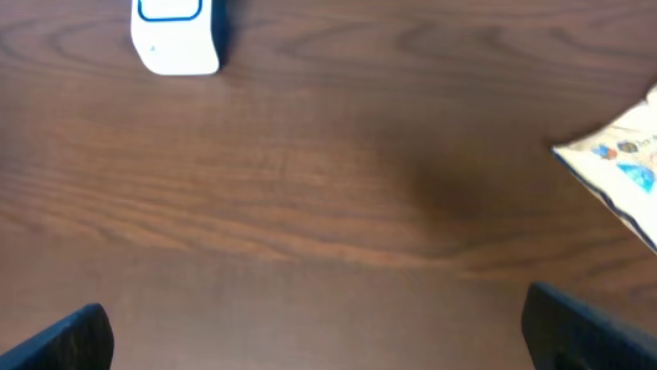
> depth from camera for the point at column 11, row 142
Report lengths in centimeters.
Around 44.2 cm
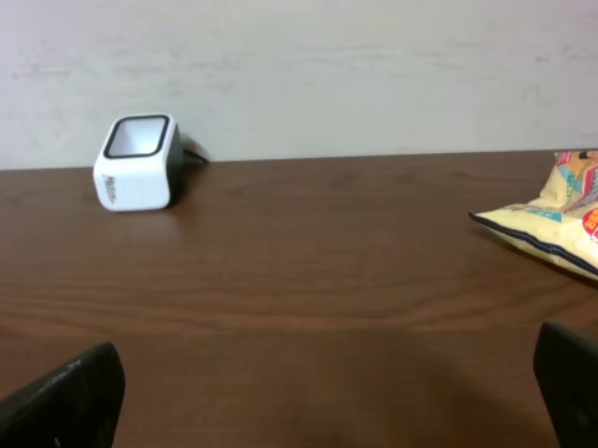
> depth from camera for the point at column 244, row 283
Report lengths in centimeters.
Around 37.9 cm
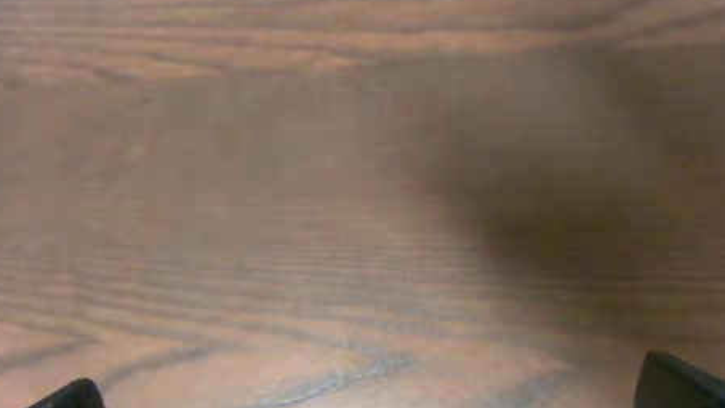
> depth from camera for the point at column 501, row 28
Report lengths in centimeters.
Around 32.1 cm
